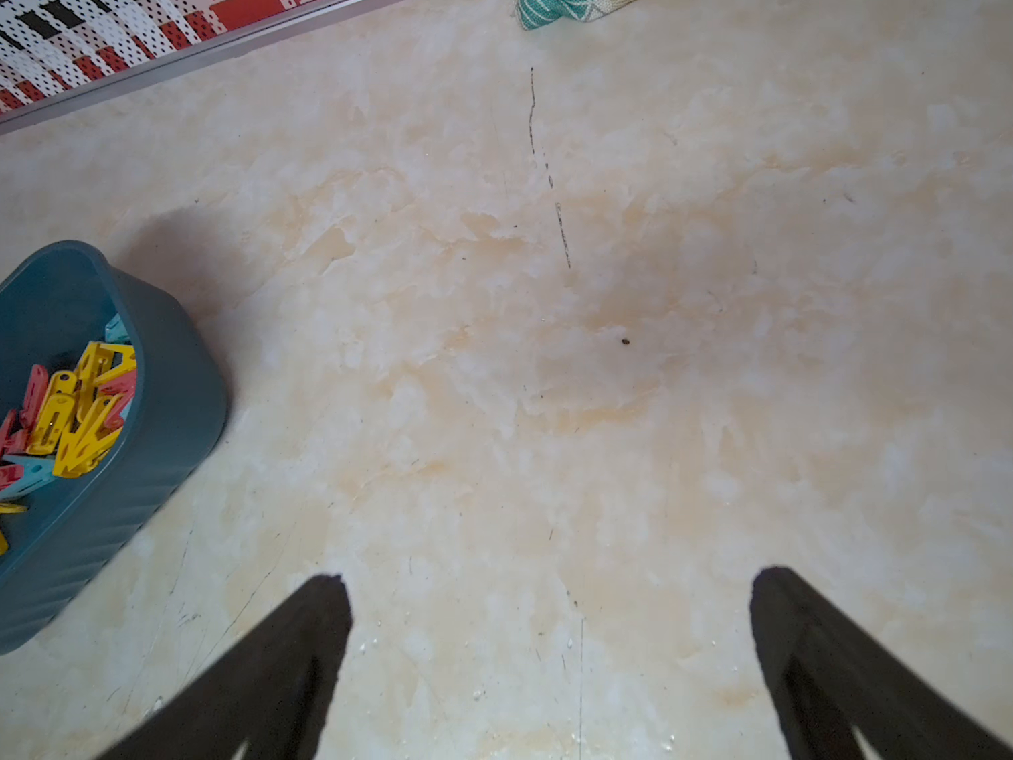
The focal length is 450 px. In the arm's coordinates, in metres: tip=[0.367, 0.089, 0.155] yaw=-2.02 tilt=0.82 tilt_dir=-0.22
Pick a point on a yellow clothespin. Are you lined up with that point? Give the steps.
Yellow clothespin: at (61, 404)
Where the gripper would land, going straight down: (610, 556)
Error right in the picture ≈ -0.372 m
Error up in the picture ≈ 0.083 m
Picture right, in the arm's axes = (cos(yaw), sin(yaw)) = (cos(-2.02), sin(-2.02)) = (-0.434, -0.901)
Picture up, in the arm's axes = (-sin(yaw), cos(yaw)) = (0.901, -0.434)
Move = error right · picture right + error up · picture up = -0.372 · (-0.434, -0.901) + 0.083 · (0.901, -0.434) = (0.236, 0.299) m
Target = tip + move = (0.367, 0.089) + (0.236, 0.299) = (0.603, 0.388) m
Length of the move = √(0.236² + 0.299²) = 0.381 m
Lined up (within 0.02 m)? 0.381 ≥ 0.02, so no
